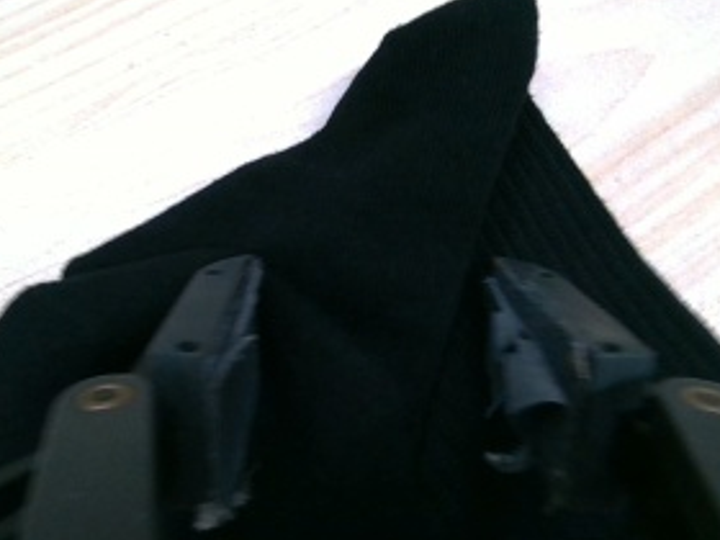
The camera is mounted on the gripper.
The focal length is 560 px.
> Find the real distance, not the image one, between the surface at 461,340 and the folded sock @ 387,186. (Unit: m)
0.030 metres
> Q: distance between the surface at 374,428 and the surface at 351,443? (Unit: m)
0.004 metres
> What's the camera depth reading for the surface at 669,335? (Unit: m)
0.096 metres
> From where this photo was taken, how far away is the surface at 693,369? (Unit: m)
0.094 metres
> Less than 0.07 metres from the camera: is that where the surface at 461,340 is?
No
